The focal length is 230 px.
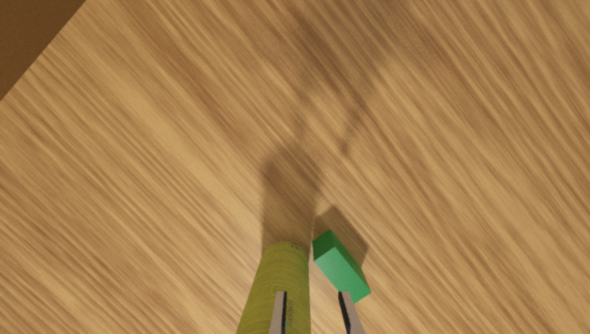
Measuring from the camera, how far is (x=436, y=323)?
259mm

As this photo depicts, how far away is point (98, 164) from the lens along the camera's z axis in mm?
244

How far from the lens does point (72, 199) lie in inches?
9.91

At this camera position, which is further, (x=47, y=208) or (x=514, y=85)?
(x=47, y=208)

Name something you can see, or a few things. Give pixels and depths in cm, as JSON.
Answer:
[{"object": "block", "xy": [339, 266], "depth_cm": 21.0}, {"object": "can", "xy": [272, 278], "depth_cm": 18.3}]

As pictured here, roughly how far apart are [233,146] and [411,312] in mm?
274

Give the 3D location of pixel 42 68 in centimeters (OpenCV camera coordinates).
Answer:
(-25.8, -10.1, 23.0)

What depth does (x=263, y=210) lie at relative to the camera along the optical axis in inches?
9.66

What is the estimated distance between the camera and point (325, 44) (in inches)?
8.53

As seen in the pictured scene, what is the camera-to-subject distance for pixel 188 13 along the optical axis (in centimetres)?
21.7

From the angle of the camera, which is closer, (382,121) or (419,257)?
(382,121)

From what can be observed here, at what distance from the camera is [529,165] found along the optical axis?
227 mm

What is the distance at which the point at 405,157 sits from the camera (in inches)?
9.08

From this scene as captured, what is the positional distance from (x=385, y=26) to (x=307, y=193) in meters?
0.179

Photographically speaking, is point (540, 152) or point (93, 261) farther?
point (93, 261)

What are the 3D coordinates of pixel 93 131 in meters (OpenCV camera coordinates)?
(-0.213, -0.038, 0.239)

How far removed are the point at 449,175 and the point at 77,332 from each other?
0.474 meters

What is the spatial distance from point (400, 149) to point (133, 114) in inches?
10.94
